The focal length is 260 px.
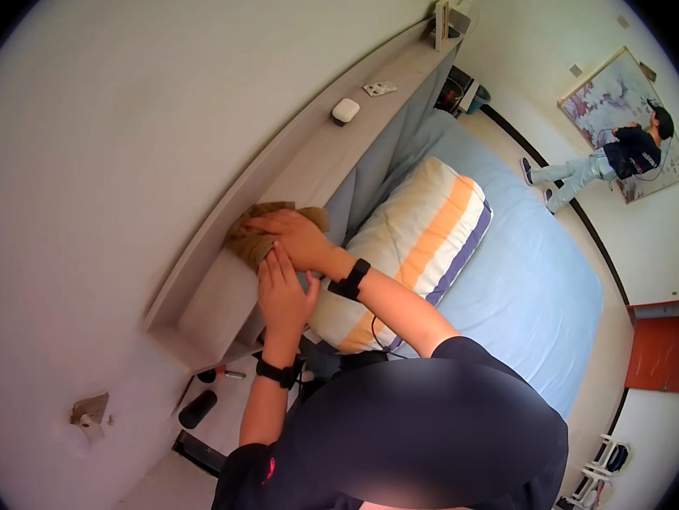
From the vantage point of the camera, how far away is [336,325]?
0.72 metres

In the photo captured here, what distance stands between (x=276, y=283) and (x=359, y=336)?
0.42 metres

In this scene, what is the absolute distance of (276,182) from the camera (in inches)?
19.19

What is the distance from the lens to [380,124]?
0.53 meters

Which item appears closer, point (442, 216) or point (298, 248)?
point (298, 248)

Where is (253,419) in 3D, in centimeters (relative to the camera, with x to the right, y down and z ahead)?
(-13.6, 26.1, 34.0)

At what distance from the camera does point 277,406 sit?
354mm

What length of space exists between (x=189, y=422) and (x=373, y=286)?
68.2 centimetres

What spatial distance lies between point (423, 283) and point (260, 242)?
0.59m

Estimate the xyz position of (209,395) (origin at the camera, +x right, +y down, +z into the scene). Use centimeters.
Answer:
(-45.8, 48.8, 73.7)

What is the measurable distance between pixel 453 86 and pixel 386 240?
3.696 ft

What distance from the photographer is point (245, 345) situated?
597 mm

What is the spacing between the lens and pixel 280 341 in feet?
1.24

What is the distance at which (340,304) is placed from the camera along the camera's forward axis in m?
0.72

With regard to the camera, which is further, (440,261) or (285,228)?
(440,261)

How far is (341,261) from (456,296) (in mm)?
728

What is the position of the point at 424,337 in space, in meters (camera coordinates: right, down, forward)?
(0.126, 0.119, 0.357)

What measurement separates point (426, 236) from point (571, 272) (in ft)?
4.10

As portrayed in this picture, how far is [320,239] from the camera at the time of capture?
0.43 m

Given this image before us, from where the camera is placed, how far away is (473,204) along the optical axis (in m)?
0.86

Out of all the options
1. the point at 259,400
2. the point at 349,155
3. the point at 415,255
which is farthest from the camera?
the point at 415,255

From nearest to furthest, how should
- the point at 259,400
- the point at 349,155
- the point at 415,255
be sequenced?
the point at 259,400, the point at 349,155, the point at 415,255

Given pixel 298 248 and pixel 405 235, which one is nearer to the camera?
pixel 298 248
